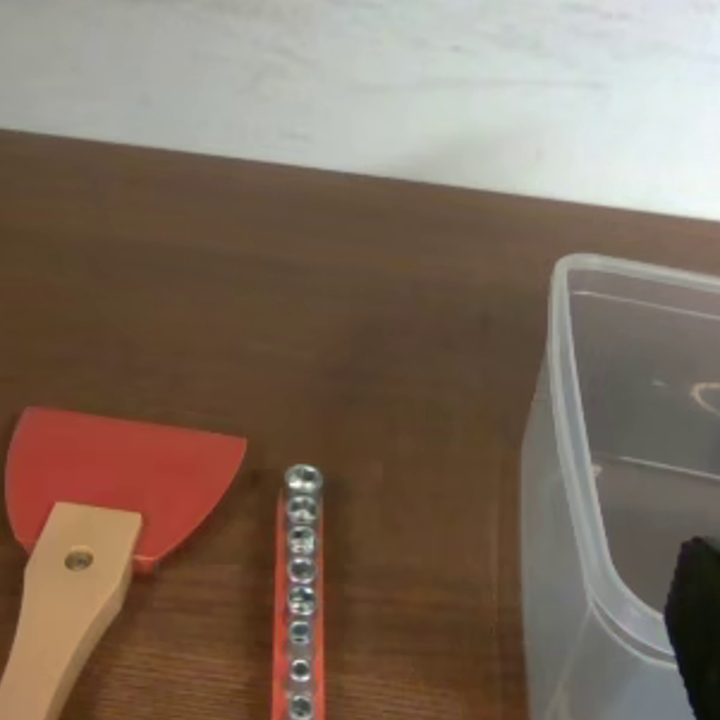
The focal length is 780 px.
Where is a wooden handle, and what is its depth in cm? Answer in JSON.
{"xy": [80, 558], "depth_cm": 27.6}
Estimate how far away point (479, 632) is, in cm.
28.4
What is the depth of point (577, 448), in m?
0.227
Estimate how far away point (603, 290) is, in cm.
32.4
